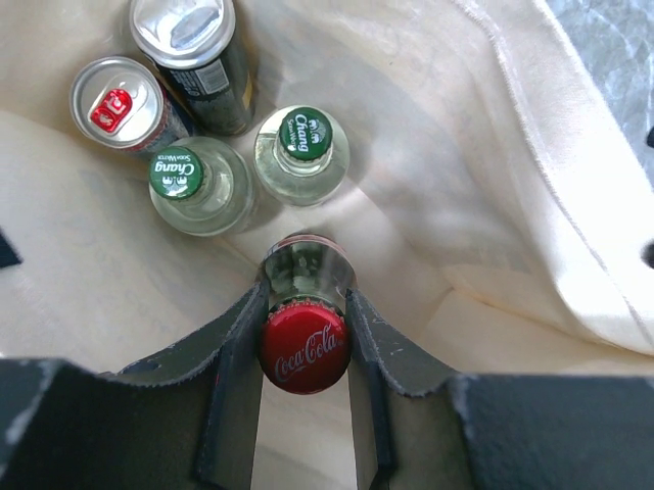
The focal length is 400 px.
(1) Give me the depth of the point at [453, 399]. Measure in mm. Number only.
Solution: 33
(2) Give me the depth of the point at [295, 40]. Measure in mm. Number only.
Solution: 240
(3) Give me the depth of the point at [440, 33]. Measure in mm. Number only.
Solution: 162
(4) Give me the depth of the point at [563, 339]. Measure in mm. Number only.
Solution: 226
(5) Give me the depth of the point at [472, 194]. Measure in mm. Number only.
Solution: 244
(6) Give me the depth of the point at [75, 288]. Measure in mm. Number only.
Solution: 147
